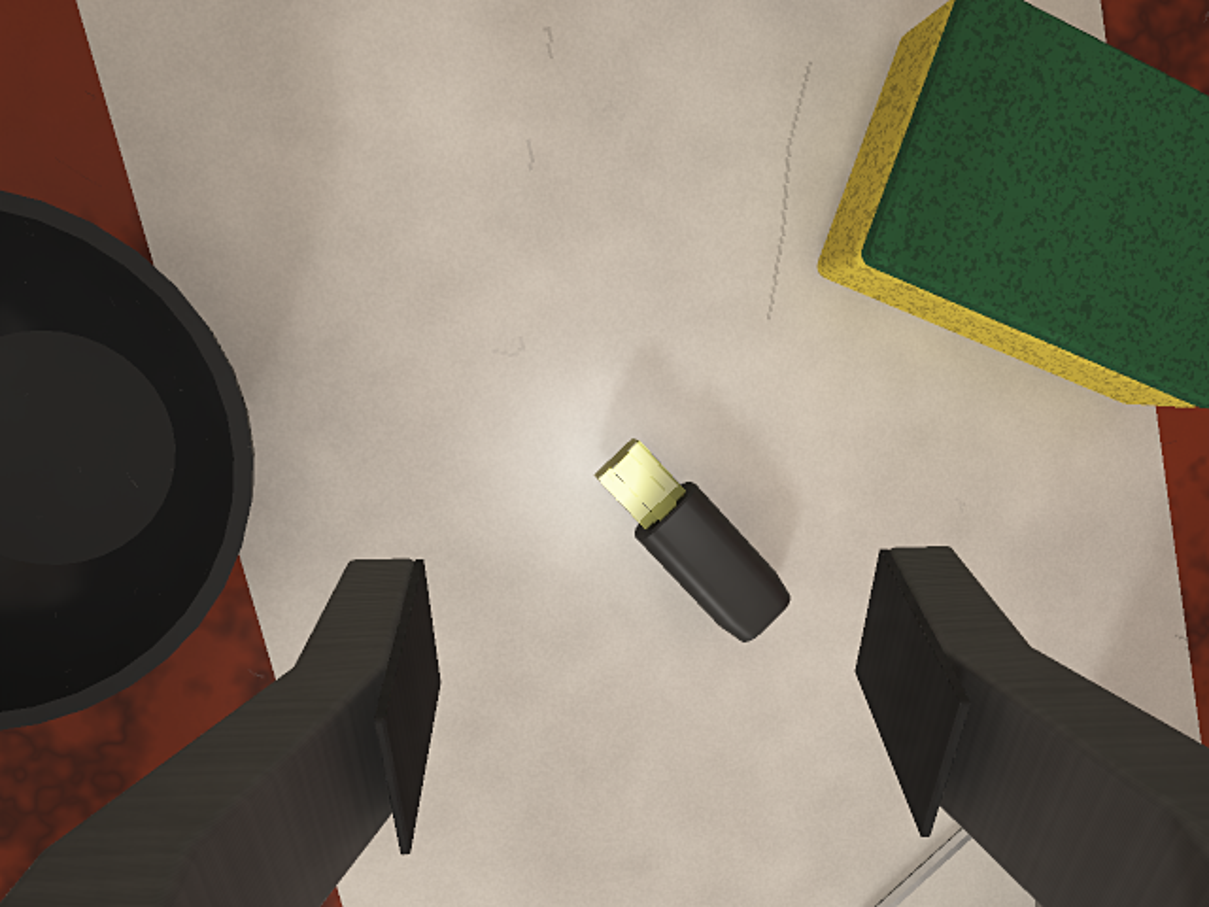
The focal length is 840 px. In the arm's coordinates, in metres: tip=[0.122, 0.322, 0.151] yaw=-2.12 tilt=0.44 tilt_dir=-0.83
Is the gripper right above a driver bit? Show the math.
Driver bit: pixel (926, 870)
Where the gripper would land: (592, 536)
Error right in the picture ≈ 0.079 m
Error up in the picture ≈ -0.084 m
Picture right, in the arm's axes = (cos(yaw), sin(yaw)) = (cos(-2.12), sin(-2.12)) = (-0.522, -0.853)
Picture up, in the arm's axes = (-sin(yaw), cos(yaw)) = (0.853, -0.522)
Move = error right × picture right + error up × picture up = 0.079 × (-0.522, -0.853) + (-0.084) × (0.853, -0.522) = (-0.113, -0.024) m
New position = tip + move = (0.122, 0.322) + (-0.113, -0.024) = (0.009, 0.298) m
Distance to move = √((-0.113)² + (-0.024)²) = 0.116 m
Lined up (within 0.02 m)? 0.116 ≥ 0.02, so no
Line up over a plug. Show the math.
Plug: pixel (696, 543)
Where the gripper would land: (592, 536)
Error right in the picture ≈ 0.020 m
Error up in the picture ≈ 0.000 m
Picture right, in the arm's axes = (cos(yaw), sin(yaw)) = (cos(-2.12), sin(-2.12)) = (-0.522, -0.853)
Picture up, in the arm's axes = (-sin(yaw), cos(yaw)) = (0.853, -0.522)
Move = error right × picture right + error up × picture up = 0.020 × (-0.522, -0.853) + 0.000 × (0.853, -0.522) = (-0.010, -0.017) m
New position = tip + move = (0.122, 0.322) + (-0.010, -0.017) = (0.112, 0.305) m
Distance to move = √((-0.010)² + (-0.017)²) = 0.01972 m
Lined up before the move (within 0.02 m)? 0.01972 < 0.02, so yes
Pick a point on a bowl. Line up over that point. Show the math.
Bowl: pixel (106, 465)
Where the gripper would land: (592, 536)
Error right in the picture ≈ -0.094 m
Error up in the picture ≈ 0.020 m
Picture right, in the arm's axes = (cos(yaw), sin(yaw)) = (cos(-2.12), sin(-2.12)) = (-0.522, -0.853)
Picture up, in the arm's axes = (-sin(yaw), cos(yaw)) = (0.853, -0.522)
Move = error right × picture right + error up × picture up = -0.094 × (-0.522, -0.853) + 0.020 × (0.853, -0.522) = (0.066, 0.070) m
New position = tip + move = (0.122, 0.322) + (0.066, 0.070) = (0.188, 0.392) m
Distance to move = √(0.066² + 0.070²) = 0.096 m
Lined up before the move (within 0.02 m)? 0.096 ≥ 0.02, so no
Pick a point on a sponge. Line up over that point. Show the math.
Sponge: pixel (1038, 201)
Where the gripper would land: (592, 536)
Error right in the picture ≈ 0.084 m
Error up in the picture ≈ 0.066 m
Picture right, in the arm's axes = (cos(yaw), sin(yaw)) = (cos(-2.12), sin(-2.12)) = (-0.522, -0.853)
Picture up, in the arm's axes = (-sin(yaw), cos(yaw)) = (0.853, -0.522)
Move = error right × picture right + error up × picture up = 0.084 × (-0.522, -0.853) + 0.066 × (0.853, -0.522) = (0.012, -0.106) m
New position = tip + move = (0.122, 0.322) + (0.012, -0.106) = (0.134, 0.216) m
Distance to move = √(0.012² + (-0.106)²) = 0.107 m
Lined up before the move (within 0.02 m)? 0.107 ≥ 0.02, so no
